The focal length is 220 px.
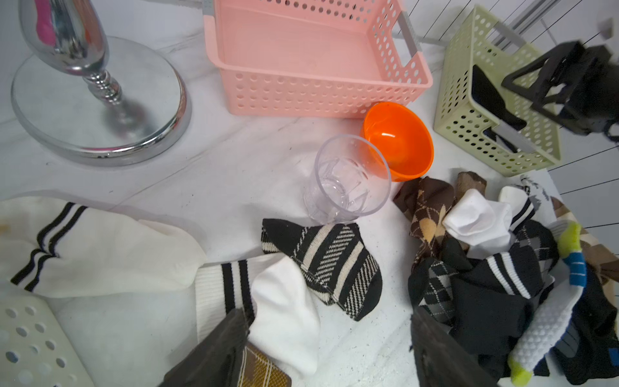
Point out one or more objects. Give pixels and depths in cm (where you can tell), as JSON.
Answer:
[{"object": "pink basket", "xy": [302, 90], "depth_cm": 26.6}, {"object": "orange bowl", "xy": [402, 143], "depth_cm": 33.8}, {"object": "counter", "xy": [235, 174], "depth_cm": 26.5}, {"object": "black-and-cream striped sock", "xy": [331, 261], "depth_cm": 24.4}, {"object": "tan plaid sock", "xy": [261, 372], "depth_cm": 18.3}, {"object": "clear cup", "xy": [348, 181]}]

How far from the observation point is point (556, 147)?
384 mm

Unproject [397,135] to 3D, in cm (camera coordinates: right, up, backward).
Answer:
(12.0, 8.5, -33.7)

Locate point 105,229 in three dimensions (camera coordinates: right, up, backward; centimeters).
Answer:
(-20.0, -3.0, -20.2)

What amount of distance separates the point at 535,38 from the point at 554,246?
52.9cm

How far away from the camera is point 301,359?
0.204 m

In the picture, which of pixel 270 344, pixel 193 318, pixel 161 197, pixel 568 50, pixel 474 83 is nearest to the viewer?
pixel 270 344

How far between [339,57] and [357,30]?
88mm

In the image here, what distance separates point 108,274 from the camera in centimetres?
19.8

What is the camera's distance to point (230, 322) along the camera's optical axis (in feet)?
0.274

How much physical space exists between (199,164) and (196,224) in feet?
0.220

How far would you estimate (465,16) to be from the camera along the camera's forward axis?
505 mm

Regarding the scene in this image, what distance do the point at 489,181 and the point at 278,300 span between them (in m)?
0.440

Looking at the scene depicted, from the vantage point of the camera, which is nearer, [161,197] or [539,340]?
[161,197]

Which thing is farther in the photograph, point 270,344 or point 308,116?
point 308,116

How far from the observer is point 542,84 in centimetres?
28.1

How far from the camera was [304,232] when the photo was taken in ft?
0.783

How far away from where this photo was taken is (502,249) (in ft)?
1.009
